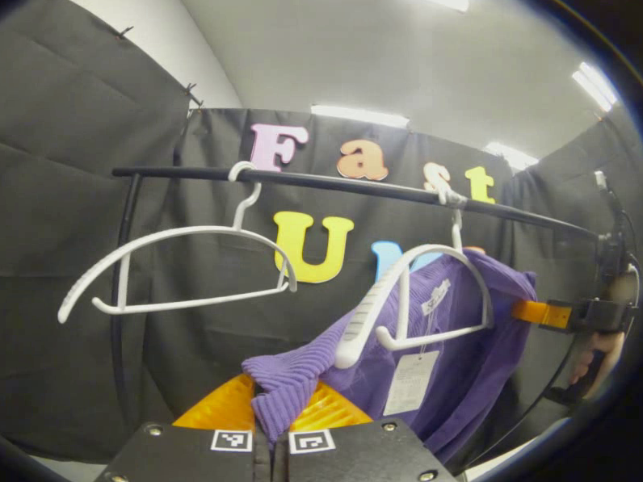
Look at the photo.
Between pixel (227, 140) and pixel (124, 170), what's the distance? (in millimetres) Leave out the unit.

958

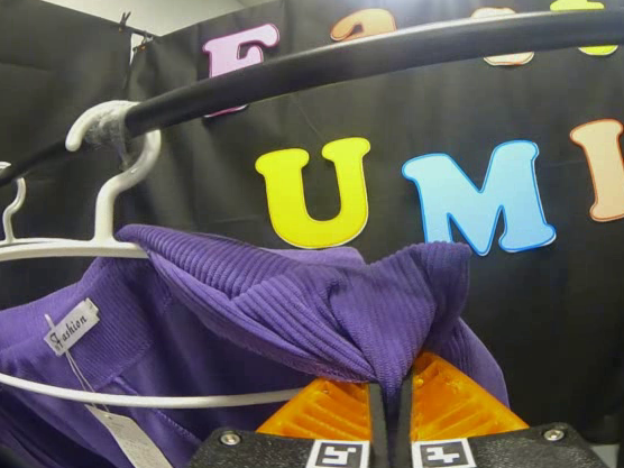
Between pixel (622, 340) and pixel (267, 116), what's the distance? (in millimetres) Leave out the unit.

1091

